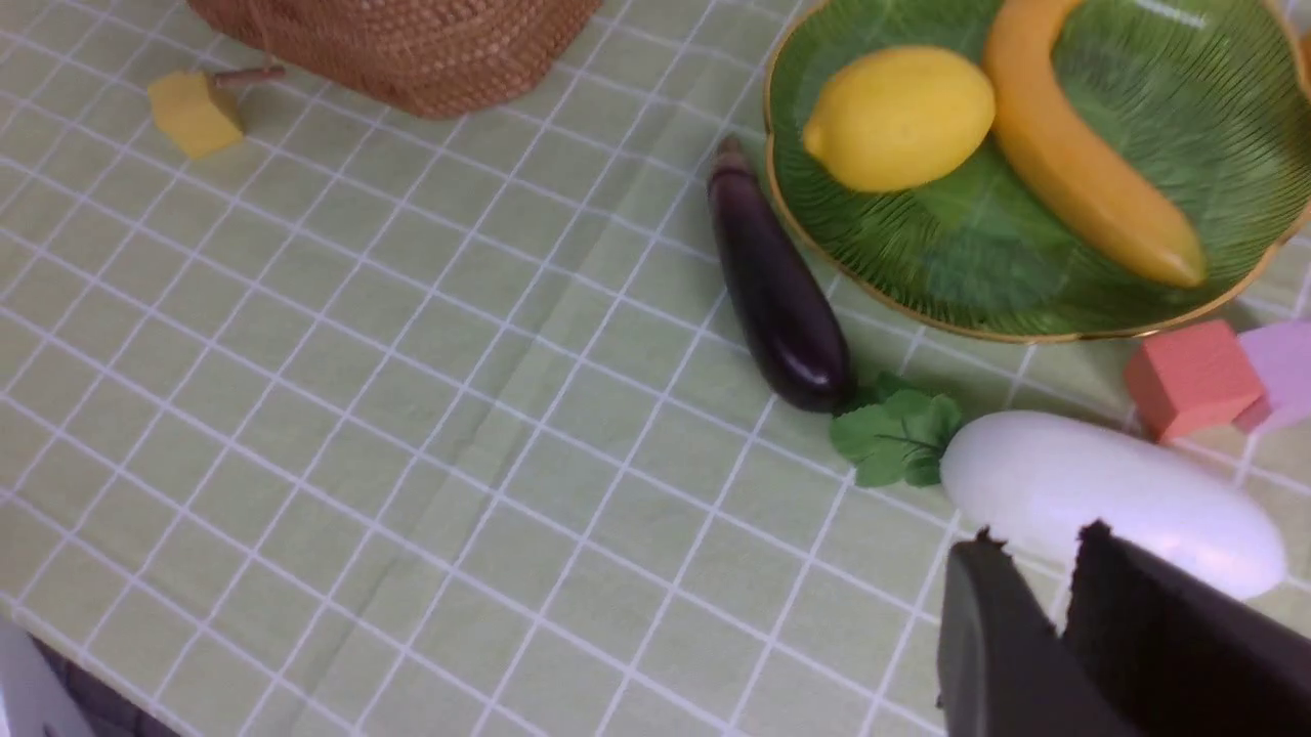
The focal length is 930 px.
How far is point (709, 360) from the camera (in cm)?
45.4
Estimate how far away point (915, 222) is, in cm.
46.3
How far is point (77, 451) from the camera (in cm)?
49.4
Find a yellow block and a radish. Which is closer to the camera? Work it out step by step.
Yellow block: at (195, 113), depth ~ 53.3 cm
Radish: at (1106, 503), depth ~ 35.2 cm
Depths: 35.2 < 53.3
Answer: radish
